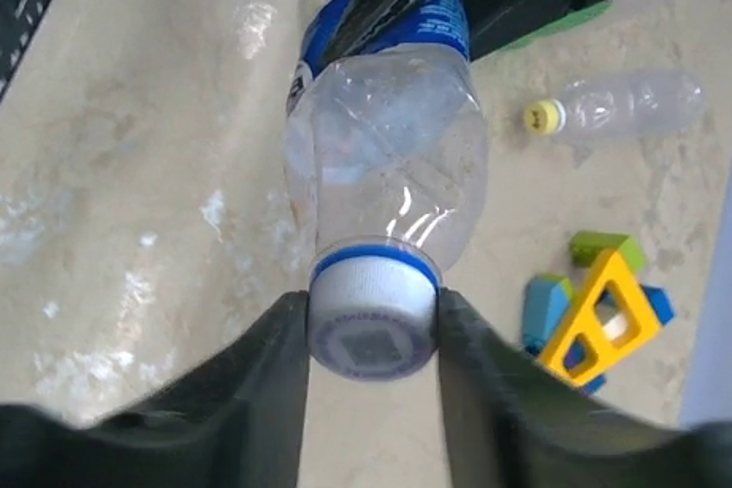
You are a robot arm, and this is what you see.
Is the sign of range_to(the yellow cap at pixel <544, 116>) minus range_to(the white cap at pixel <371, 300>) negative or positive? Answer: positive
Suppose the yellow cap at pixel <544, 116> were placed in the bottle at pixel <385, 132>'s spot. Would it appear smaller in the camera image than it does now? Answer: no
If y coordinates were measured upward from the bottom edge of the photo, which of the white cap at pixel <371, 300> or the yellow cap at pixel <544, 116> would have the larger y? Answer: the yellow cap
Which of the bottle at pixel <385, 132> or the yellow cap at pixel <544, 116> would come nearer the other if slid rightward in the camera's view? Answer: the bottle
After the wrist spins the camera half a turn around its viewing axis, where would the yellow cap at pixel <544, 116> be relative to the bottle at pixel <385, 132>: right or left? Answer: left
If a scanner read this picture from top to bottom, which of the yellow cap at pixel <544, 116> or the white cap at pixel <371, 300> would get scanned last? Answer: the white cap
